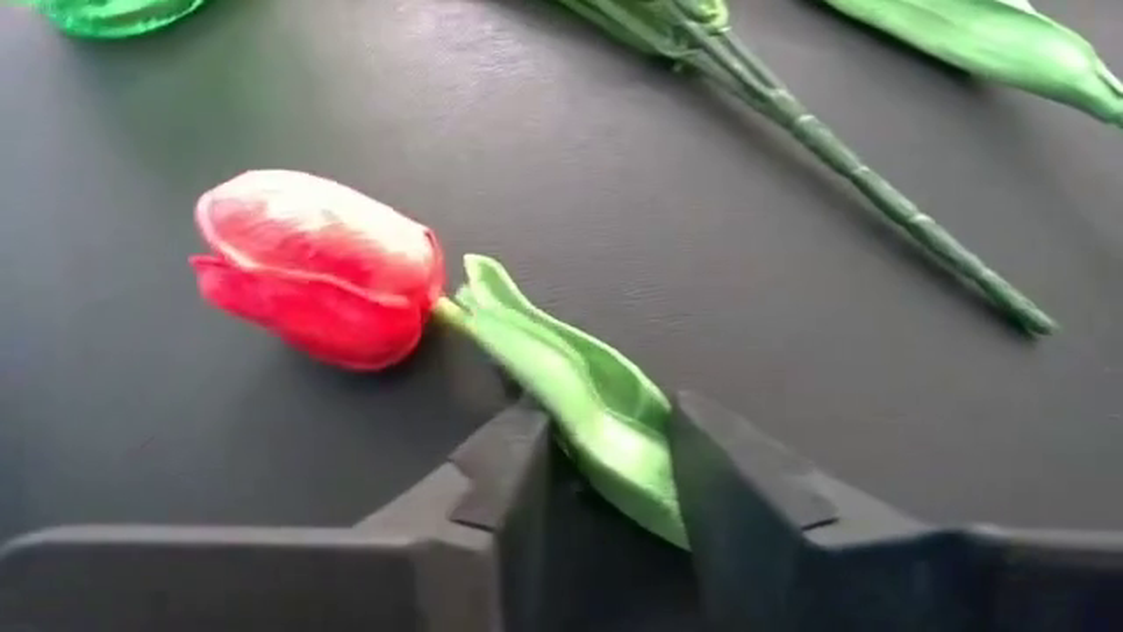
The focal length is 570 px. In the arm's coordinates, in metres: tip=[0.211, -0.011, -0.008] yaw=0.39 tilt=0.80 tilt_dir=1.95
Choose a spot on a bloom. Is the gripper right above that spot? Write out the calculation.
Bloom: at (318, 264)
Spot straight below the gripper: (617, 420)
Gap right in the picture ≈ -0.053 m
Gap up in the picture ≈ 0.021 m
Picture right, in the arm's axes = (cos(yaw), sin(yaw)) = (cos(0.39), sin(0.39)) = (0.925, 0.380)
Picture up, in the arm's axes = (-sin(yaw), cos(yaw)) = (-0.380, 0.925)
Move = gap right × picture right + gap up × picture up = -0.053 × (0.925, 0.380) + 0.021 × (-0.380, 0.925) = (-0.057, -0.001) m
New position = tip + move = (0.211, -0.011) + (-0.057, -0.001) = (0.154, -0.012) m
Distance to move = √((-0.057)² + (-0.001)²) = 0.057 m
Lined up (within 0.02 m)? 0.057 ≥ 0.02, so no
